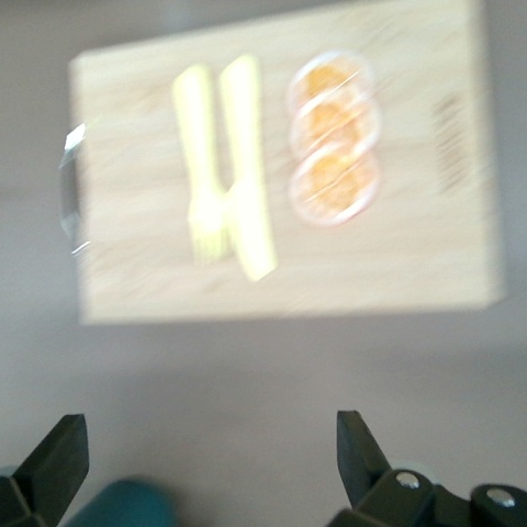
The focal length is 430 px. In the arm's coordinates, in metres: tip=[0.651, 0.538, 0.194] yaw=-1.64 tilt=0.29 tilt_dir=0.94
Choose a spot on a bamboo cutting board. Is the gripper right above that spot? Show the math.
Bamboo cutting board: at (419, 251)
Spot straight below the gripper: (284, 344)
Gap right in the image: about 0.106 m
Gap up in the image: about 0.074 m
Image right, in the arm's axes = (cos(yaw), sin(yaw)) = (cos(-1.64), sin(-1.64)) = (-0.069, -0.998)
Image up, in the arm's axes = (-sin(yaw), cos(yaw)) = (0.998, -0.069)
Move = gap right * image right + gap up * image up = 0.106 * (-0.069, -0.998) + 0.074 * (0.998, -0.069) = (0.067, -0.111) m
Target = tip + move = (0.651, 0.538) + (0.067, -0.111) = (0.718, 0.427) m
Length of the move = sqrt(0.067^2 + (-0.111)^2) = 0.130 m
Lined up (within 0.02 m)? 0.130 >= 0.02, so no
